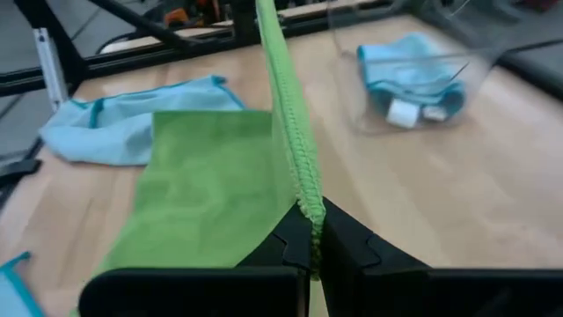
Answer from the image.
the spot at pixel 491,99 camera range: 39 cm
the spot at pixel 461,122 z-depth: 36 cm
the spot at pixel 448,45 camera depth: 51 cm
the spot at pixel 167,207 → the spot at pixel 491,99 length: 44 cm
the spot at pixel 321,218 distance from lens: 9 cm
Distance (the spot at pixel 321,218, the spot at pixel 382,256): 3 cm
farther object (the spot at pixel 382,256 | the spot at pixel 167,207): The spot at pixel 167,207
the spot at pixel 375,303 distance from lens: 5 cm
